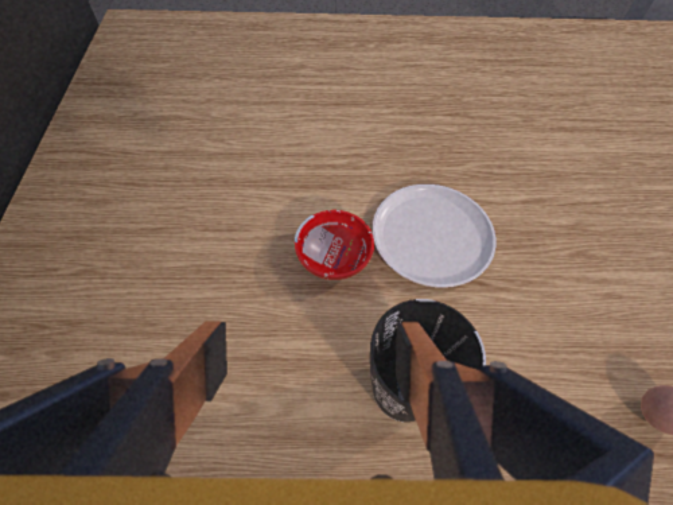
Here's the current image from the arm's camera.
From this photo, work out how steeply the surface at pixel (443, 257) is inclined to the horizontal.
0 deg
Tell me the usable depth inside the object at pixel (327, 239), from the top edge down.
2.7 centimeters
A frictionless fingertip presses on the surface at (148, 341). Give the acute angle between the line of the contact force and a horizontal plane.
90 deg
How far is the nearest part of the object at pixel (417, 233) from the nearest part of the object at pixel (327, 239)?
0.9 centimeters
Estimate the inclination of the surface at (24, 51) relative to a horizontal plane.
90 deg
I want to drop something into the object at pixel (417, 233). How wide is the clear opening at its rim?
12.8 centimeters
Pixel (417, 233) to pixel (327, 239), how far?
10.0 centimeters
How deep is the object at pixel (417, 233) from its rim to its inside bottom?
0.9 centimeters
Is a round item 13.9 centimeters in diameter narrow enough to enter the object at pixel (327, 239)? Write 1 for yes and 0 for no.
0
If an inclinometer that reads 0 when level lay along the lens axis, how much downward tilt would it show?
59 deg
